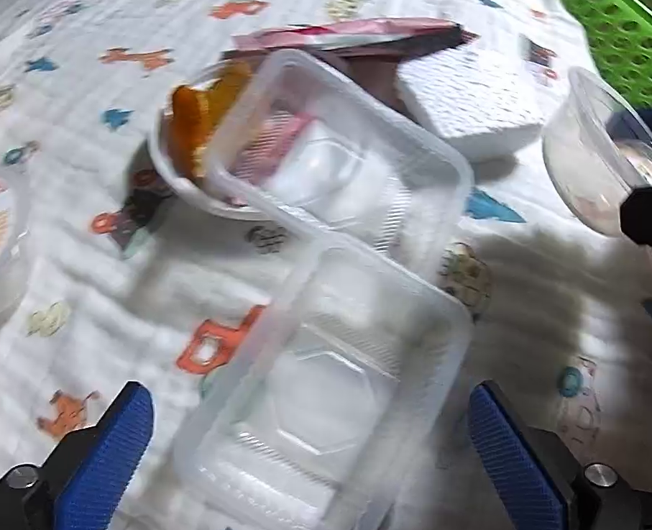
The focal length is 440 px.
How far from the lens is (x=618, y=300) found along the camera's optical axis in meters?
0.167

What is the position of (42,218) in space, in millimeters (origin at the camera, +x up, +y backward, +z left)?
(21, -172, 130)

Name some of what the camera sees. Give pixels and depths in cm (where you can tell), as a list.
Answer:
- green basket (650, 23): 23.9 cm
- clear hinged plastic tray (331, 390)

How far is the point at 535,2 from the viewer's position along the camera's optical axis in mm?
301

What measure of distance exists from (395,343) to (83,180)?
158mm

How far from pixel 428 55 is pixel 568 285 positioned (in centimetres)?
13.2

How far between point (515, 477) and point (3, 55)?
37.3cm

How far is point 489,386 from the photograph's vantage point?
0.108 meters

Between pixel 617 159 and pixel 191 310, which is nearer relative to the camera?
pixel 617 159

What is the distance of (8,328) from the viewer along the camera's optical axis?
0.481 ft

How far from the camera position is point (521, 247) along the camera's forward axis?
0.592 ft

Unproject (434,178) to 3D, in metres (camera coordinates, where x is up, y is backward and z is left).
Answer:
(0.039, -0.196, -0.050)

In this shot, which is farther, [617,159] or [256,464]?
[256,464]

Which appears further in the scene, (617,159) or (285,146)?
(285,146)

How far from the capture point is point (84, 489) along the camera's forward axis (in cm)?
6.8

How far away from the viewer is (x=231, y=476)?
131mm

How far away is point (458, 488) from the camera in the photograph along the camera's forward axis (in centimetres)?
13.4

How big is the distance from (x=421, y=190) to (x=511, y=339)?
76 mm
